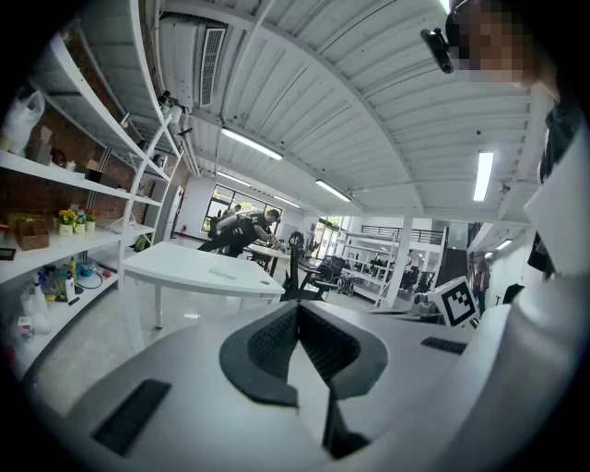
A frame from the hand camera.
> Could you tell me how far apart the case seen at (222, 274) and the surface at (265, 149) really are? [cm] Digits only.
242.8
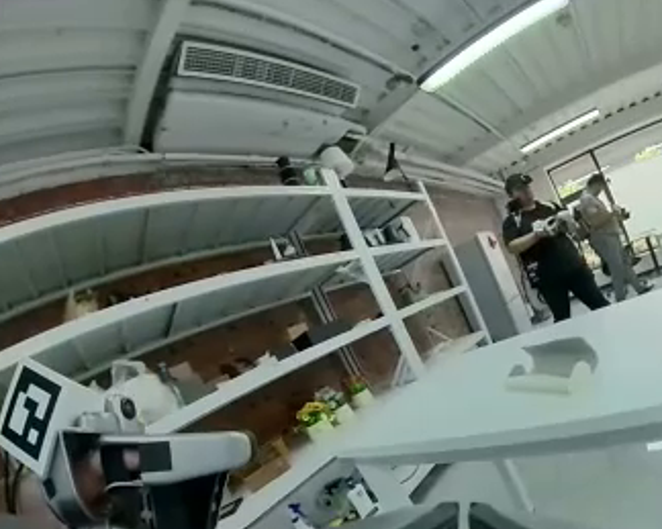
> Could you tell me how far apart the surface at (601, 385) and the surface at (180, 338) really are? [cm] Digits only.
198.3
